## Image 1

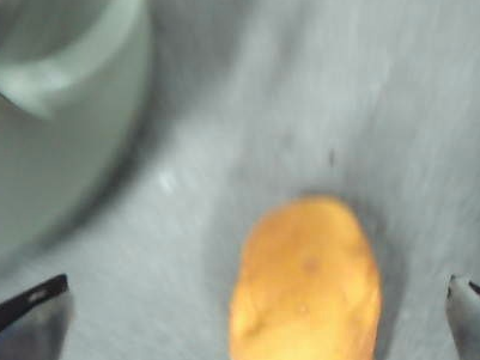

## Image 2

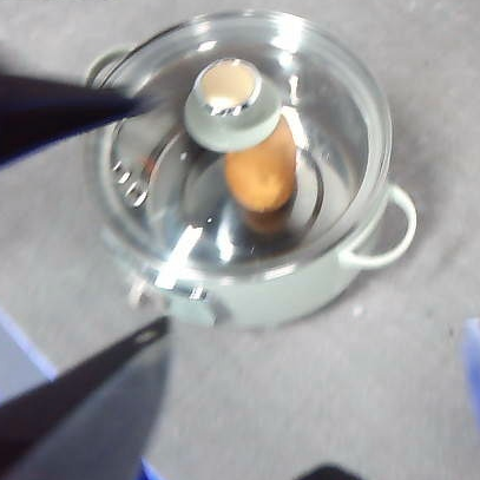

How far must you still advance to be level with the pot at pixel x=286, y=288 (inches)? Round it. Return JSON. {"estimate_in": 9}
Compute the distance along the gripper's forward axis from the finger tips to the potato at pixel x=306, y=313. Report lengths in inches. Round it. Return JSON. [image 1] {"estimate_in": 2}
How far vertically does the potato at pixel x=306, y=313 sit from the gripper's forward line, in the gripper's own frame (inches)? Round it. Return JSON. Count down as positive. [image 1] {"down_in": 2}
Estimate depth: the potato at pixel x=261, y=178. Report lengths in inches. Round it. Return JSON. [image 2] {"estimate_in": 17}
